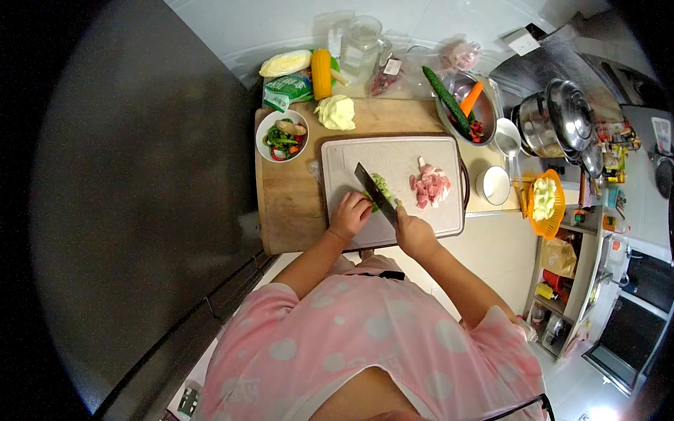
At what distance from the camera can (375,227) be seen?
1.816 ft

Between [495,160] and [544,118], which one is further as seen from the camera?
[495,160]

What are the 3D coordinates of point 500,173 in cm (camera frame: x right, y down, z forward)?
(54.3, -13.0, 56.3)

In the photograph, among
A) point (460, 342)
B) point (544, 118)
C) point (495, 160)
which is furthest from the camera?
point (495, 160)

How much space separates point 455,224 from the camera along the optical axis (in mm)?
565

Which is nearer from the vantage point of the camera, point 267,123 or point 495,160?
point 267,123

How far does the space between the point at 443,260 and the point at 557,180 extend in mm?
755

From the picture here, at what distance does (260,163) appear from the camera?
58.2cm

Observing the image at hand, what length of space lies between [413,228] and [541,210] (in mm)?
657

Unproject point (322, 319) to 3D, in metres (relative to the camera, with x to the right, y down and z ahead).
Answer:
(-0.020, 0.137, 0.248)

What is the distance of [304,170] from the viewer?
1.878 ft

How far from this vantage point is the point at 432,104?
1.797 ft

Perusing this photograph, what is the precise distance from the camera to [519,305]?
1.446 m

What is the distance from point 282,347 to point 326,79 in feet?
1.889

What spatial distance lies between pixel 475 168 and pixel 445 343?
0.600 metres

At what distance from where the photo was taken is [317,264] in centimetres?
43.7

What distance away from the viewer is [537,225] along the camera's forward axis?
54.5cm

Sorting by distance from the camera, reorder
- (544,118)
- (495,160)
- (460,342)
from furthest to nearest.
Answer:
(495,160), (544,118), (460,342)

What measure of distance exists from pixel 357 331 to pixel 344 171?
1.329ft

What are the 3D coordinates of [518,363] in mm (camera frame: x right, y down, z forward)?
(235, 205, 152)

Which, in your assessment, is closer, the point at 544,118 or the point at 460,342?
the point at 460,342

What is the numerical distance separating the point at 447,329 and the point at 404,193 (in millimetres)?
391

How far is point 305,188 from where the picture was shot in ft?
1.883
